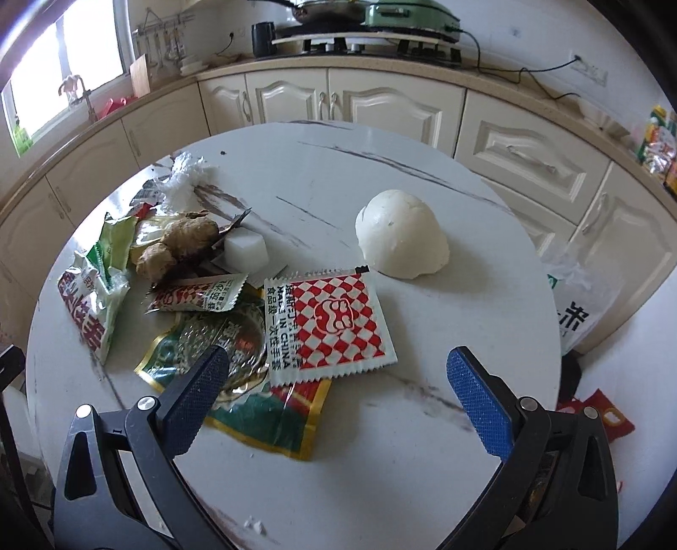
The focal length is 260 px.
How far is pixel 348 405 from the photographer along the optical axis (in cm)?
11.7

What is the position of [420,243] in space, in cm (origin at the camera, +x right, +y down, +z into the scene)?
(5.1, -1.7, 15.2)

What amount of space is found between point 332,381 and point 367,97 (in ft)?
2.36

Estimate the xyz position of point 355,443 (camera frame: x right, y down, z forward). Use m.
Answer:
(0.009, 0.081, 0.104)

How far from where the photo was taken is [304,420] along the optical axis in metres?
0.11

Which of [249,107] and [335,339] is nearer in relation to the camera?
[335,339]

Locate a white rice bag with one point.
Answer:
(580, 305)

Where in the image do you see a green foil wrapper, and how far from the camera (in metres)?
[253,401], 0.113 metres

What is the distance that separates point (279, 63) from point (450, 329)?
0.90m

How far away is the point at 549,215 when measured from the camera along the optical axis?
0.50 m

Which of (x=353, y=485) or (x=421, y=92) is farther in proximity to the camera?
(x=421, y=92)

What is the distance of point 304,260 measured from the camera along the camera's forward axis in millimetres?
177

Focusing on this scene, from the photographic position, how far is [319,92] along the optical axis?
2.163 feet

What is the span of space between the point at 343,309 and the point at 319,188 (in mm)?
137

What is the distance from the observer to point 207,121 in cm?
105.0

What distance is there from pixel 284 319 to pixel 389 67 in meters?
0.66

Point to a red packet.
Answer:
(611, 407)

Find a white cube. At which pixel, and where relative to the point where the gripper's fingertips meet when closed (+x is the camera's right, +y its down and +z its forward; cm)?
(245,250), offset (-5.6, -5.0, 2.4)

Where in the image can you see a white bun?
(400, 241)

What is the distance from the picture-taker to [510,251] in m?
0.18

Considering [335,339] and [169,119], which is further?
[169,119]

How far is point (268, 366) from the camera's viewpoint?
12.5cm

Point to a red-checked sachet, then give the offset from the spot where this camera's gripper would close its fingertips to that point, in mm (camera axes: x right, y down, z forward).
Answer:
(328, 321), offset (-5, -11, 5)
